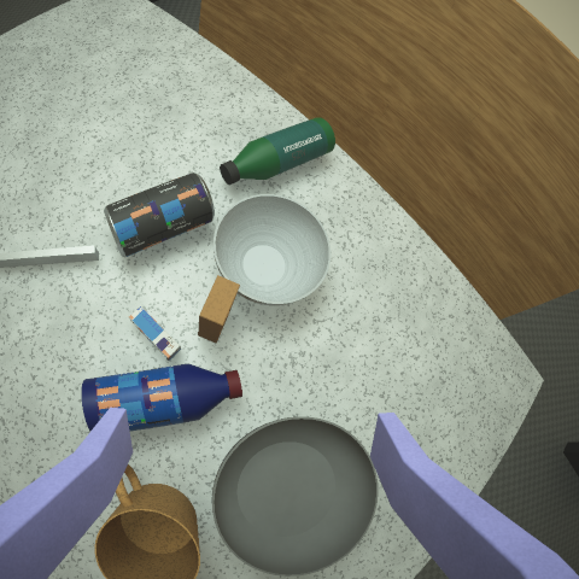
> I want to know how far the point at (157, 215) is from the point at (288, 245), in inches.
roughly 6.7 inches
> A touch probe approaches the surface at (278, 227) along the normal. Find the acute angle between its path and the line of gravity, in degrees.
roughly 48 degrees
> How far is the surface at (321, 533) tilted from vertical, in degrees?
roughly 50 degrees
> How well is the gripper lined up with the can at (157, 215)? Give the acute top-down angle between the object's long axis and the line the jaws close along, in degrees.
roughly 29 degrees
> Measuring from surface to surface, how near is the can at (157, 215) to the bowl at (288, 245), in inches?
roughly 0.7 inches
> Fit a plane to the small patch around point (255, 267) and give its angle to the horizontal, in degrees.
roughly 0 degrees
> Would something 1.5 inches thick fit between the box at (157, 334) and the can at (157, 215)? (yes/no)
yes
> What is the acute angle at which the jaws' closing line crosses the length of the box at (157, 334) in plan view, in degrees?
roughly 42 degrees
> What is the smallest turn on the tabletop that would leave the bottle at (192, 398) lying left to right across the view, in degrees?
roughly 13 degrees
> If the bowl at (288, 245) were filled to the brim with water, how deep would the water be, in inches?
roughly 2.3 inches
